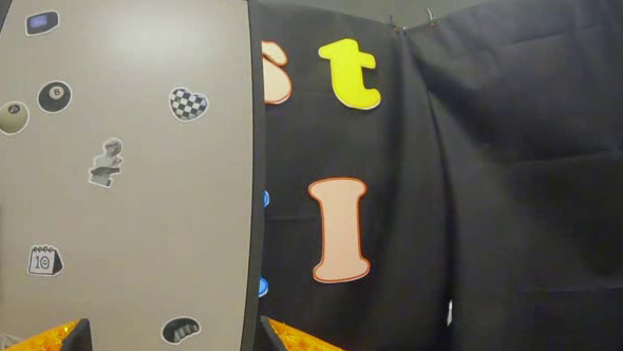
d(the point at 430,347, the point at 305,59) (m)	0.92
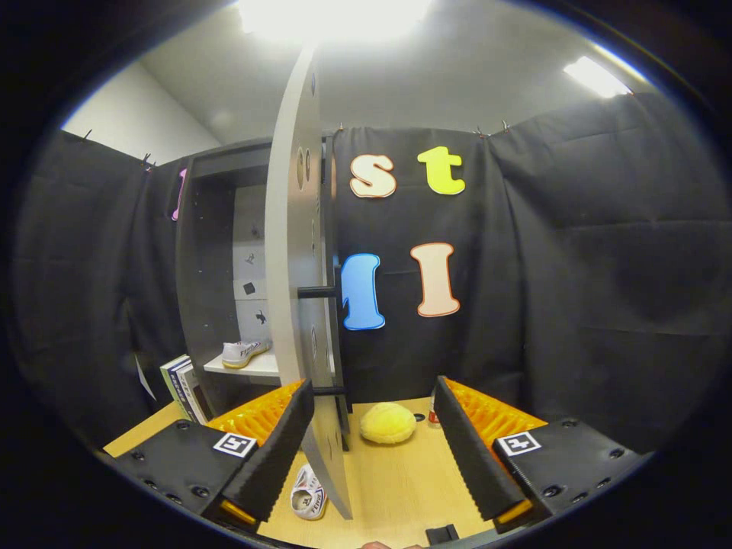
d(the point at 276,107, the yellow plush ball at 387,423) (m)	2.53
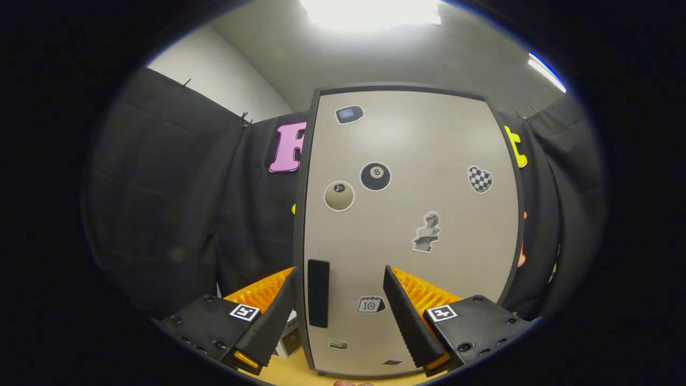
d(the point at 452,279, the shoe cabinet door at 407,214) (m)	0.14
